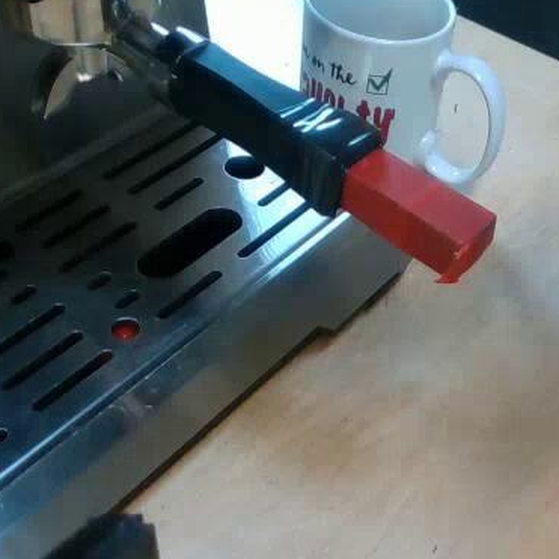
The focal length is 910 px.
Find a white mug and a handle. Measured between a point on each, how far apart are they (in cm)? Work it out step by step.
White mug: at (378, 59), depth ≈ 46.6 cm
Handle: at (302, 137), depth ≈ 28.5 cm
Offset across the image ≈ 8.7 cm
Depth offset = 46.6 - 28.5 = 18.1 cm
Distance = √(offset across the image² + depth offset²) = √(8.7² + 18.1²) = 20.1 cm
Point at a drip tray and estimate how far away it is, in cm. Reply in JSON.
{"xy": [97, 318], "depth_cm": 36.1}
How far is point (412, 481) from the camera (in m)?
0.400
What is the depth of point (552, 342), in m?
0.470
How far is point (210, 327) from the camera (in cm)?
36.8
